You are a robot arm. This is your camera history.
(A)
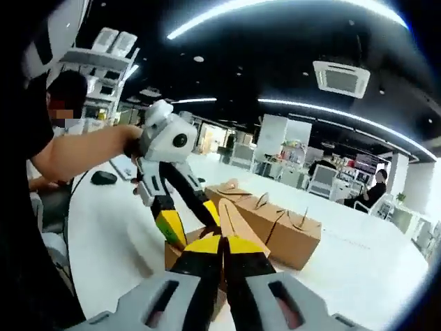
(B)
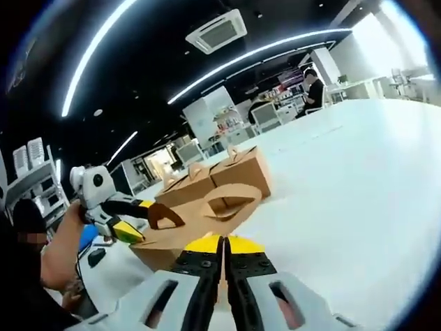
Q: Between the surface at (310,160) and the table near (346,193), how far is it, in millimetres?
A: 161 millimeters.
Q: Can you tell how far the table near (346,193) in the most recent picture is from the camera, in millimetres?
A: 152 millimeters.
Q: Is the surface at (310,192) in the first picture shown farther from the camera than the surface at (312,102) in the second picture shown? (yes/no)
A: Yes.
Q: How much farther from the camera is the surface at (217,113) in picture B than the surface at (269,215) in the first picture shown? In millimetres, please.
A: 3771 millimeters.
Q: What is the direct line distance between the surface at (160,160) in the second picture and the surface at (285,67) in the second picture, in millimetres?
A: 5883 millimeters.
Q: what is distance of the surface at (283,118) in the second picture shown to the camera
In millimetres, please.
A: 2653 millimeters.
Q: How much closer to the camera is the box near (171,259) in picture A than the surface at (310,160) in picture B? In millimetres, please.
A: 160 millimeters.
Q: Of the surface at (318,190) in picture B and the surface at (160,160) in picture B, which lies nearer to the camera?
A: The surface at (318,190) in picture B.
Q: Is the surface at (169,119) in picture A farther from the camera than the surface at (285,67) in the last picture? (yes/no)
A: No.
